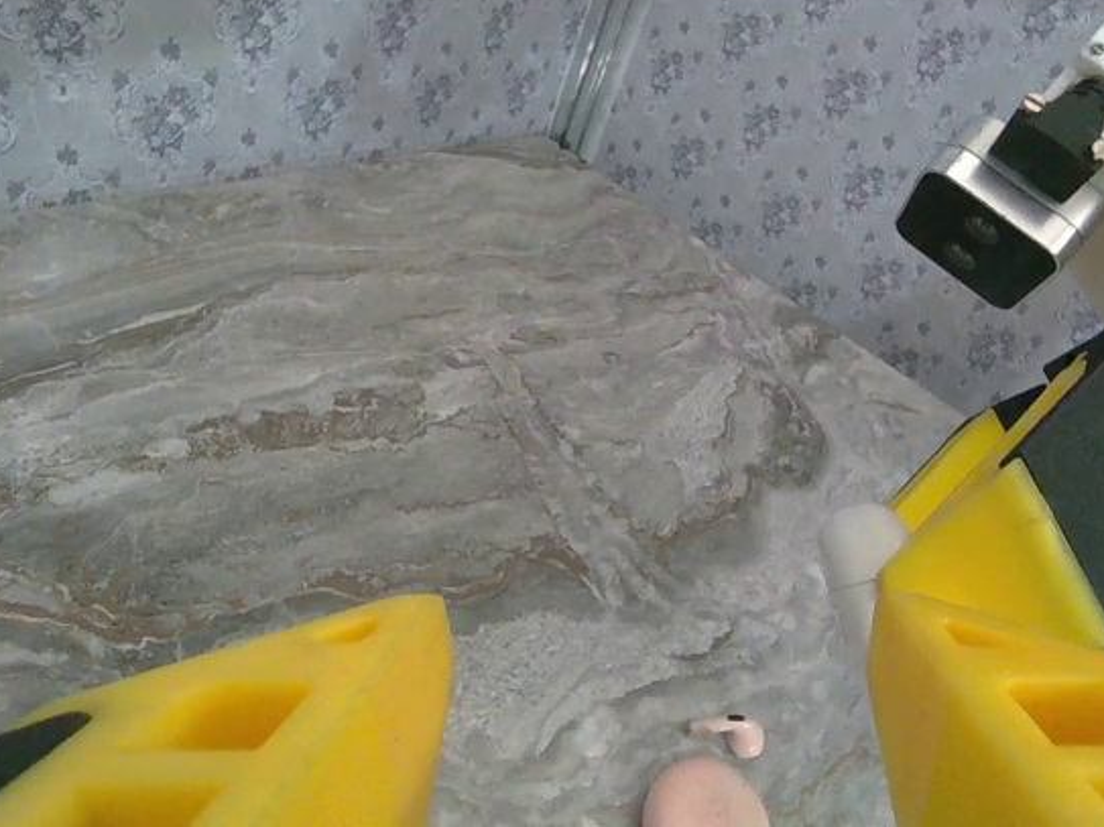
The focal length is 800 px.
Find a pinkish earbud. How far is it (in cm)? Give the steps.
Pixel: (745, 734)
Edge pixels: (708, 719), (764, 748)
Apparent span = √((764 - 708)² + (748 - 719)²) = 63 px
Real span ≈ 2.6 cm
Distance from the camera = focal length × real span / apparent span = 800 × 2.6 / 63 = 33.0 cm
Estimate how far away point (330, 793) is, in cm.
6.0
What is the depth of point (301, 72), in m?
0.56
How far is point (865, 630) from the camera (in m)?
0.16
